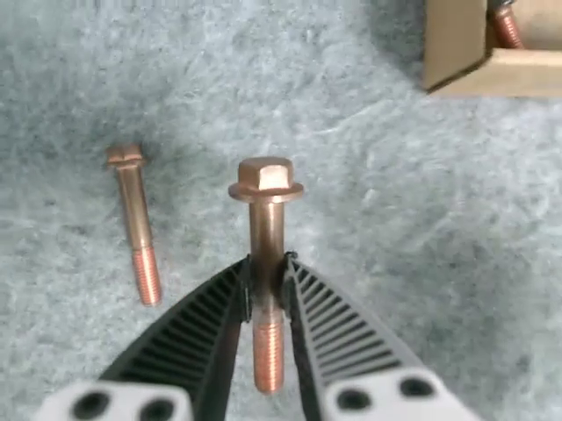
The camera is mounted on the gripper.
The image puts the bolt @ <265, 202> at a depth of 10.6 centimeters.
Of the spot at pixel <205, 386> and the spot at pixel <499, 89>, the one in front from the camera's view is the spot at pixel <205, 386>.
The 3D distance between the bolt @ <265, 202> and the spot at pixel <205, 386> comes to 4.7 centimeters.
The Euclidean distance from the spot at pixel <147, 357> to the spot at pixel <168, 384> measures 0.8 centimeters.
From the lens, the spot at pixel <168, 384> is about 8.2 centimeters away.
